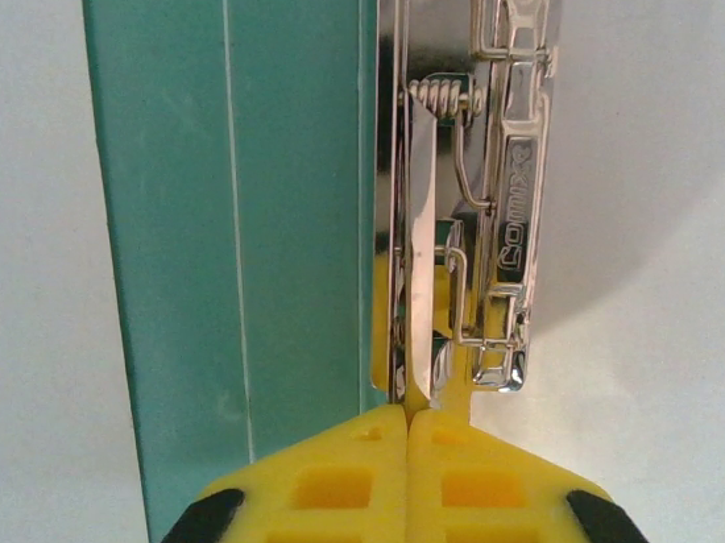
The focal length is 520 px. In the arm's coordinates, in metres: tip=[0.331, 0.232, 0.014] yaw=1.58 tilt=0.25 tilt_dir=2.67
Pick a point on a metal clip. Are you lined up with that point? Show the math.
Metal clip: pixel (467, 61)
Going straight down, the gripper lands at: (404, 423)
Gap right in the image ~ 0.010 m
Gap up in the image ~ 0.065 m
Image right, in the arm's axes = (cos(yaw), sin(yaw)) = (cos(1.58), sin(1.58)) = (-0.009, 1.000)
Image up, in the arm's axes = (-sin(yaw), cos(yaw)) = (-1.000, -0.009)
Move = gap right * image right + gap up * image up = 0.010 * (-0.009, 1.000) + 0.065 * (-1.000, -0.009) = (-0.065, 0.009) m
Goal = tip + move = (0.331, 0.232) + (-0.065, 0.009) = (0.266, 0.241) m
Length of the move = sqrt((-0.065)**2 + 0.009**2) = 0.066 m
Lined up (within 0.02 m)? 0.066 >= 0.02, so no
